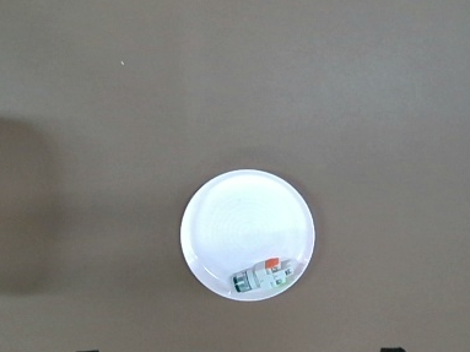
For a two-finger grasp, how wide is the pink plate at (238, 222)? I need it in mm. about 185mm
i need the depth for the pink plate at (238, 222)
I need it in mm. about 666mm
